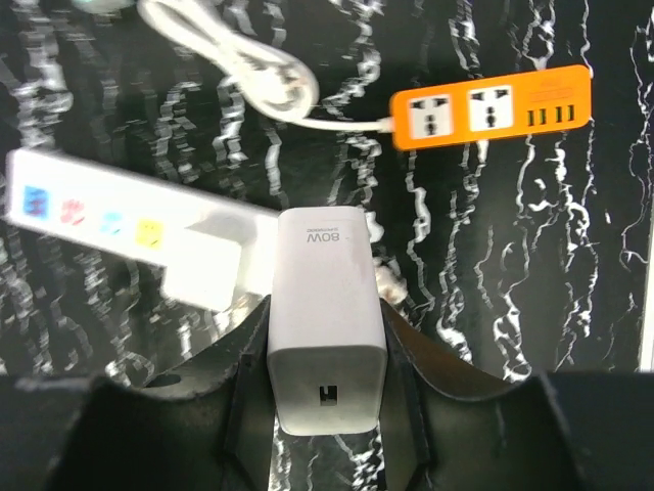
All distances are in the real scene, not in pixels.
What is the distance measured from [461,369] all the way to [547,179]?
1.143ft

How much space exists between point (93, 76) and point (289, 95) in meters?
0.21

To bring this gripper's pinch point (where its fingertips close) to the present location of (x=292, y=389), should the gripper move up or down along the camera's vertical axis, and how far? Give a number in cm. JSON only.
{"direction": "down", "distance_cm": 2.1}

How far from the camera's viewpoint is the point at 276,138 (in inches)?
15.41

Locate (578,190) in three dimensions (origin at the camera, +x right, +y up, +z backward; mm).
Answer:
(228, 54, -365)

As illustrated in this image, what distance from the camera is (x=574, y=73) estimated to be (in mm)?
319

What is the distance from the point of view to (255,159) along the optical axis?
0.40m

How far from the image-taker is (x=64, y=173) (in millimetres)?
395

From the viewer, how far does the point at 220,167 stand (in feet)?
1.33

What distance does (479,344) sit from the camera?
1.332 ft

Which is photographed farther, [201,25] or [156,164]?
[156,164]

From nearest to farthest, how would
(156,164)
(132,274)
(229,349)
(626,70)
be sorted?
(229,349) → (626,70) → (156,164) → (132,274)

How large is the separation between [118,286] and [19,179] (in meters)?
0.14

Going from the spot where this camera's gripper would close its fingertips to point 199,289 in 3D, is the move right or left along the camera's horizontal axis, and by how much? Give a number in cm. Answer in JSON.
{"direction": "left", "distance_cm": 10.9}

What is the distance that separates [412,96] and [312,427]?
0.29 metres

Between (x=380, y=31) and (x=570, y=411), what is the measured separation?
1.257 ft

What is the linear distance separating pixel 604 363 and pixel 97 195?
533 mm

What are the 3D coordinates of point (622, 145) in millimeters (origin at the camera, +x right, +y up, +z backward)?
(260, 93, -353)

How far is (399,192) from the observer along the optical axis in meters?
0.39

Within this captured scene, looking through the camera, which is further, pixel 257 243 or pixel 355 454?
pixel 355 454

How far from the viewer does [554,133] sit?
1.175 feet

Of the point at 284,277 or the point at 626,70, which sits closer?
the point at 284,277

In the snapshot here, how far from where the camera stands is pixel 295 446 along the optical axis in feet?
1.51

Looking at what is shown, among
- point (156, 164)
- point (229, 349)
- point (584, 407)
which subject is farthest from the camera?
point (156, 164)

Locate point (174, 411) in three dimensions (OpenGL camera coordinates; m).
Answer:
(-0.027, -0.027, -0.067)

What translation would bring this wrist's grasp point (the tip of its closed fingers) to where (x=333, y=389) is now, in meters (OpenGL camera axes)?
(0.003, -0.021, 0.033)

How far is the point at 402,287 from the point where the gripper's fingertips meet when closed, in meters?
0.26
